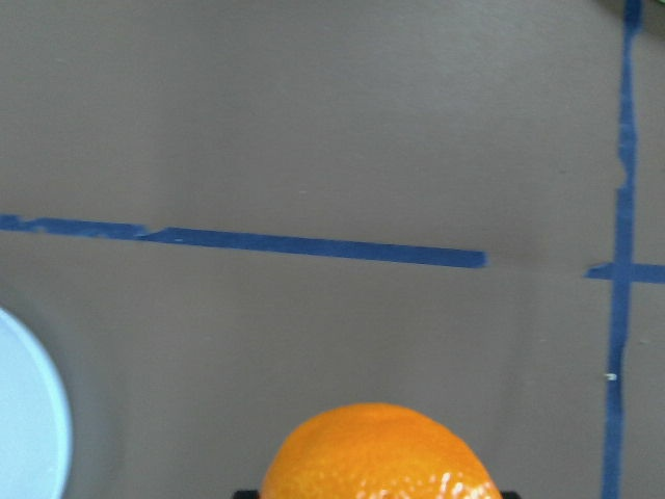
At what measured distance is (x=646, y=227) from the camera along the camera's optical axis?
26.2cm

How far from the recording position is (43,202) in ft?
0.950

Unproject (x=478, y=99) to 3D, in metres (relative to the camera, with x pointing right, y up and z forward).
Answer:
(0.082, 0.084, 0.272)

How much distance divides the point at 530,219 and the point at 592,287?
5.0cm

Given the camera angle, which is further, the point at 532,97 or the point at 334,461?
the point at 532,97

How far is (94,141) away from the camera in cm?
28.9

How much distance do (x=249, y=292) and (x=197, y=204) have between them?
6.0 centimetres

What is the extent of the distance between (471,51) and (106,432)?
30.5 cm

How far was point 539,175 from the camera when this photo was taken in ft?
0.878

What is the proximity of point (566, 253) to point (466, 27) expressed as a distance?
0.139 metres

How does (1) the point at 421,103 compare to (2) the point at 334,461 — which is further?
(1) the point at 421,103

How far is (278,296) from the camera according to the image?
276 mm

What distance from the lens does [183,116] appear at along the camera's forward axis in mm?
285

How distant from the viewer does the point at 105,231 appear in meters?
0.286

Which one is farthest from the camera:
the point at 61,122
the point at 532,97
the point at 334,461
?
the point at 61,122

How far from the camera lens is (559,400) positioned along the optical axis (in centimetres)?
26.2

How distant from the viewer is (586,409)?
10.25 inches

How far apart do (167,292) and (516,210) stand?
205 mm

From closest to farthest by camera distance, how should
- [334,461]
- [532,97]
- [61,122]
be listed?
[334,461]
[532,97]
[61,122]

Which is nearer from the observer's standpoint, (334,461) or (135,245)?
(334,461)

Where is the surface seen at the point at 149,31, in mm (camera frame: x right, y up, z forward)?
(-111, 130, 289)

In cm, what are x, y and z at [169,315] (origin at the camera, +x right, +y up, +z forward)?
(-9.6, -4.0, 28.1)

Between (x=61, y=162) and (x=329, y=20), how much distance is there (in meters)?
0.181
